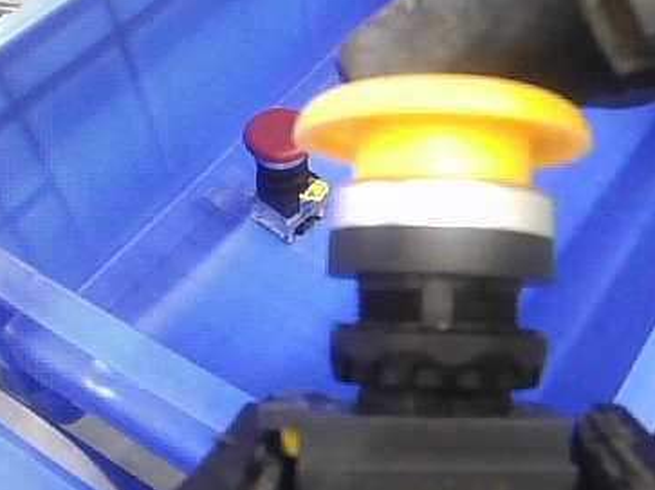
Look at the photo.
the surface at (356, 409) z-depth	113 mm
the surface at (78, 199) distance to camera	483 mm
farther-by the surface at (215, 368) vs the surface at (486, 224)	371 mm
